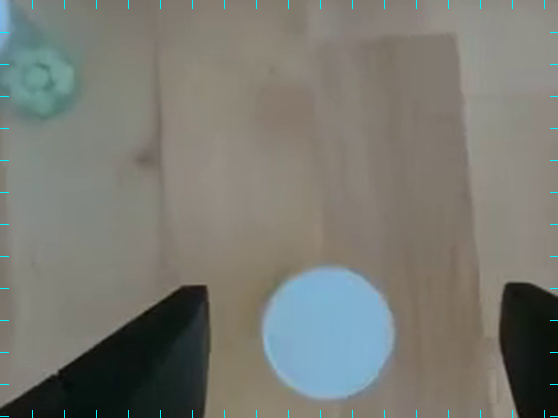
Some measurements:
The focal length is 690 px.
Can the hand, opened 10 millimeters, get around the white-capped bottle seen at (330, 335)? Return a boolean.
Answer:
false
